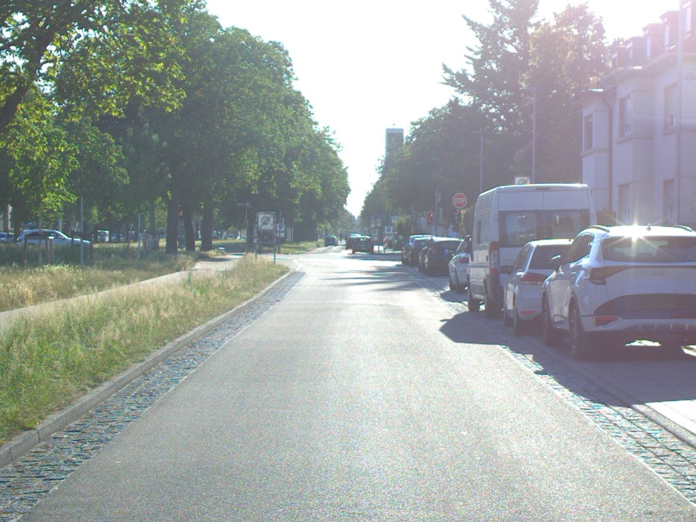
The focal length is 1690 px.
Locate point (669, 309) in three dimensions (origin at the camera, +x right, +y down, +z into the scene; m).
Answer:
(3.79, 0.58, 19.84)

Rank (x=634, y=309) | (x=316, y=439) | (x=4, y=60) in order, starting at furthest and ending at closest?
(x=4, y=60) → (x=634, y=309) → (x=316, y=439)

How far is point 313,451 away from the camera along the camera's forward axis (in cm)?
1189

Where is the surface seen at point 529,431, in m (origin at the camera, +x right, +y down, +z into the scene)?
(1.44, 1.34, 13.35)

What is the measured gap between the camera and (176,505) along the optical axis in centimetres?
962

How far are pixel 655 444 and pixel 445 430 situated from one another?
64.0 inches

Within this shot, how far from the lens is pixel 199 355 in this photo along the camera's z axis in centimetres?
2132

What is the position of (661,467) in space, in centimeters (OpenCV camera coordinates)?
(216, 141, 1156)

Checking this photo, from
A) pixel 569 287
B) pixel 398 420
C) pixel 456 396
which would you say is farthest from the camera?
pixel 569 287

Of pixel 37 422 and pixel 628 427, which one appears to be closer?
pixel 37 422

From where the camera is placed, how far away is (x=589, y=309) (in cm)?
2012

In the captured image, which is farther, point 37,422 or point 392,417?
point 392,417

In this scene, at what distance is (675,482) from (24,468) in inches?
169

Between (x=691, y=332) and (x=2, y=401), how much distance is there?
9584 millimetres

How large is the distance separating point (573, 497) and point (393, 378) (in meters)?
7.47

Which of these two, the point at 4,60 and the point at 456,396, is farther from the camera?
the point at 4,60

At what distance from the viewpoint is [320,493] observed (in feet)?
32.7

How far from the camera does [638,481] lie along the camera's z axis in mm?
10862

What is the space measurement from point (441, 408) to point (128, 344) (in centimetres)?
505

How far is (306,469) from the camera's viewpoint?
11.0 m

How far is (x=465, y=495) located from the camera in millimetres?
10120

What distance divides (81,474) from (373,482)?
1.95 metres

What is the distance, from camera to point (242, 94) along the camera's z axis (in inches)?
2846
